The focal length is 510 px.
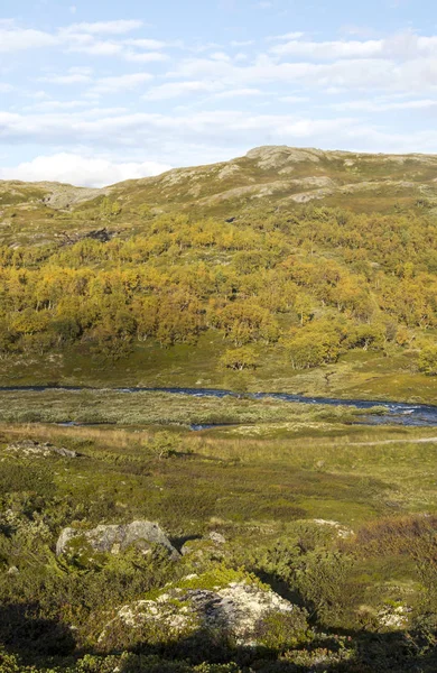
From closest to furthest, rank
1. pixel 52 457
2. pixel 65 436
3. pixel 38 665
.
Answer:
pixel 38 665 → pixel 52 457 → pixel 65 436

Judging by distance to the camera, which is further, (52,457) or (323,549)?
(52,457)

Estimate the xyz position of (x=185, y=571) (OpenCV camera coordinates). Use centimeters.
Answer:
(-114, 812, 1762)

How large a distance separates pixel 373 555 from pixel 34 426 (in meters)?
54.6

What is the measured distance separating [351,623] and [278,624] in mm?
3444

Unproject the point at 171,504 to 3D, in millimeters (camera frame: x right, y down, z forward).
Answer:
(-2718, 9792, 29781)

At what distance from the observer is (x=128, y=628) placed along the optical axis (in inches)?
527

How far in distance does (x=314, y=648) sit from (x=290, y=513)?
18101mm

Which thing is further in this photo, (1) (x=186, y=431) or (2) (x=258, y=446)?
(1) (x=186, y=431)

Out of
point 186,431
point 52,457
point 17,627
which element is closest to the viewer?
point 17,627

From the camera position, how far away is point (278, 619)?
13.9 metres

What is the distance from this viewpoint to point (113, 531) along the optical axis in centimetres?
2023

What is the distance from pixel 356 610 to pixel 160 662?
8.26 metres

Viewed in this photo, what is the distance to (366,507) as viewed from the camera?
112 feet

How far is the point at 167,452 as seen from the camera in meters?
50.7

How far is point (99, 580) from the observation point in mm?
16953

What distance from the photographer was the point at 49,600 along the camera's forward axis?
51.4 ft

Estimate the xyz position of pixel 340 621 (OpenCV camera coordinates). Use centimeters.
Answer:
(377, 885, 1581)

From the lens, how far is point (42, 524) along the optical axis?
70.6 ft

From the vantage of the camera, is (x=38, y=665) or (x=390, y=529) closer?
(x=38, y=665)

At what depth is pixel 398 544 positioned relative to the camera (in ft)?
76.0

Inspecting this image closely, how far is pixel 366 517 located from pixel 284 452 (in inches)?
1039

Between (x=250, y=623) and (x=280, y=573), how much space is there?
5954 mm
